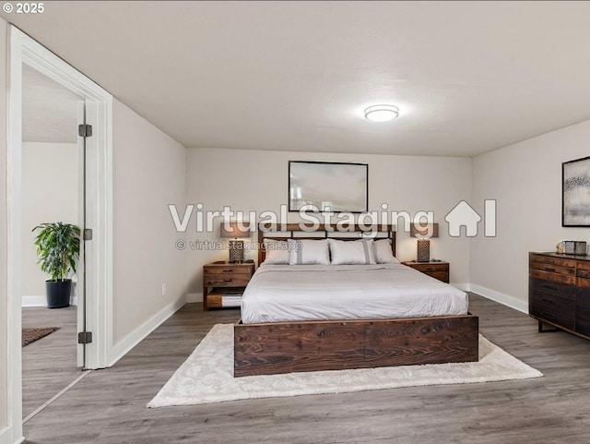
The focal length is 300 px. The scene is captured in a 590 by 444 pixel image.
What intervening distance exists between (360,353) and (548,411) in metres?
1.29

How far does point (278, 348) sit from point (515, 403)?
176 centimetres

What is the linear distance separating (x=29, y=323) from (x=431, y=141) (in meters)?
5.85

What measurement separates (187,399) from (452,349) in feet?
7.33

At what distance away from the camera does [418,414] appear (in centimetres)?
200

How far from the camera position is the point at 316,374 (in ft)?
8.15

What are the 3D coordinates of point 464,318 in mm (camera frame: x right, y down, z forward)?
(1505, 853, 2639)

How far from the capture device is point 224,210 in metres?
4.84

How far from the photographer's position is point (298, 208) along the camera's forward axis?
16.2 ft

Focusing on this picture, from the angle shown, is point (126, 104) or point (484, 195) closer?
point (126, 104)

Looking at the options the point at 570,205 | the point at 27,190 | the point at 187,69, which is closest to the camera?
the point at 187,69

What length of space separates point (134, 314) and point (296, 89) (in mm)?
2760

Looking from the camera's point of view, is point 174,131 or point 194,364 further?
point 174,131

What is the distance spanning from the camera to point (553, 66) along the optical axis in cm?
212

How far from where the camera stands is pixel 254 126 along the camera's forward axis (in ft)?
11.7

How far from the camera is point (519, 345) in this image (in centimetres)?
305

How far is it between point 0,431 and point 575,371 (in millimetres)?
4111

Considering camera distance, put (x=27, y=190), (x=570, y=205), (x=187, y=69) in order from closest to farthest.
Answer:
(x=187, y=69), (x=570, y=205), (x=27, y=190)

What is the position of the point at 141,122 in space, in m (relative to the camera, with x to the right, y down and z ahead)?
(-1.69, -1.10, 3.27)

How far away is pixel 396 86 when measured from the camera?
246cm

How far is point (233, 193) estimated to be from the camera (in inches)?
191

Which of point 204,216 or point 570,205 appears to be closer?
point 570,205

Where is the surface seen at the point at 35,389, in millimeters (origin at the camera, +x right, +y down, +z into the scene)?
(-1989, 1279, 2273)
